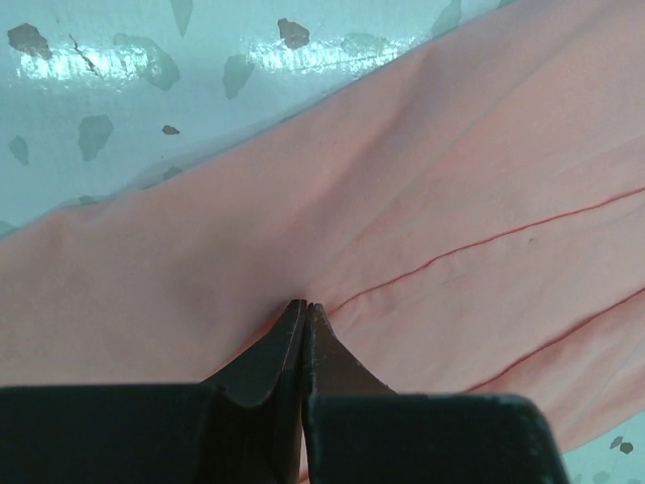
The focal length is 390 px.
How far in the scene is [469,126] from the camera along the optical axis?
151 millimetres

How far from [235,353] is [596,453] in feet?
0.803

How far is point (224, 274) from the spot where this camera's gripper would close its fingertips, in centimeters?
3.4

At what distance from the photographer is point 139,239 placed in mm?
138

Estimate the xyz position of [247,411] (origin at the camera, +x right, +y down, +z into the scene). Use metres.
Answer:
(-0.009, 0.018, 0.042)

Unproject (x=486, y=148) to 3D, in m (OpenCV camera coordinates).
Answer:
(0.063, -0.039, 0.157)

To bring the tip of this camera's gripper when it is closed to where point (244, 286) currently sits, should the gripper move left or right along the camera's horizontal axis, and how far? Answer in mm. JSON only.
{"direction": "left", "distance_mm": 25}

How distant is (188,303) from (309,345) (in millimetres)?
71

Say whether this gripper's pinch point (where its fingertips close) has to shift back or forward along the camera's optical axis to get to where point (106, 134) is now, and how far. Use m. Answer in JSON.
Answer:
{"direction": "back", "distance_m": 0.021}

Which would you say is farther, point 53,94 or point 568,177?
point 568,177

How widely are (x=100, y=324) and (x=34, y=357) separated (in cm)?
2.7

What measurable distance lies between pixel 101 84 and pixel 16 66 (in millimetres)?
23

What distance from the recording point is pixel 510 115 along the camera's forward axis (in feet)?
0.505

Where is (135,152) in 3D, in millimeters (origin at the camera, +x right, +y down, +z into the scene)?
(-65, -31, 131)

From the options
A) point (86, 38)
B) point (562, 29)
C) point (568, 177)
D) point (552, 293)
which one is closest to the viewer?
point (86, 38)

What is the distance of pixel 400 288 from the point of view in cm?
16.9

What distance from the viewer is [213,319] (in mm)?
154

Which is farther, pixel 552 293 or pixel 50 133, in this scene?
pixel 552 293

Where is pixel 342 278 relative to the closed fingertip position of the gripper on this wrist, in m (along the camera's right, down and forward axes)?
(0.014, -0.011, 0.014)

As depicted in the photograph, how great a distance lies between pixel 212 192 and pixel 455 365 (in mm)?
138

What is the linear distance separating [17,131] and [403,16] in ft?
0.432

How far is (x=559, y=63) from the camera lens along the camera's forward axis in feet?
0.494

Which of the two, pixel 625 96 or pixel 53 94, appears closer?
pixel 53 94

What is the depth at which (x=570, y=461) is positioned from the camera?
0.246m

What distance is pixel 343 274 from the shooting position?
16.2 cm

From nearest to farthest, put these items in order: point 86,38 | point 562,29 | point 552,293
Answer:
point 86,38
point 562,29
point 552,293

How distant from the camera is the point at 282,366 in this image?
8.4cm
